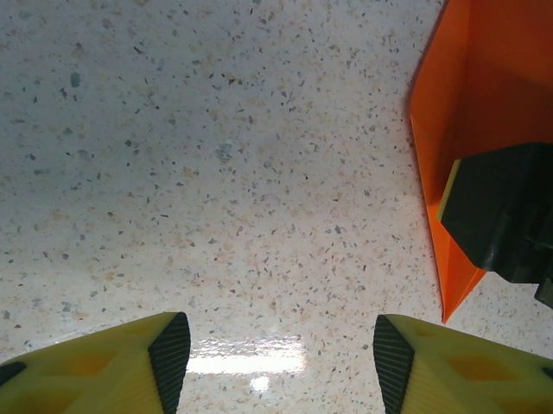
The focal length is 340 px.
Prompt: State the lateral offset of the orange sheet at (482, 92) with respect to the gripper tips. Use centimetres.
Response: right by 11.6

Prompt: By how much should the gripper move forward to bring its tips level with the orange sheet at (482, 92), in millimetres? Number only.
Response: 137

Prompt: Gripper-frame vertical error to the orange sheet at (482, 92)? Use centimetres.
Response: up by 4.4

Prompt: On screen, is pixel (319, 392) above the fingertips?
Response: no

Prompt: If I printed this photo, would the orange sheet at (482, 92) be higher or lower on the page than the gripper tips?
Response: higher

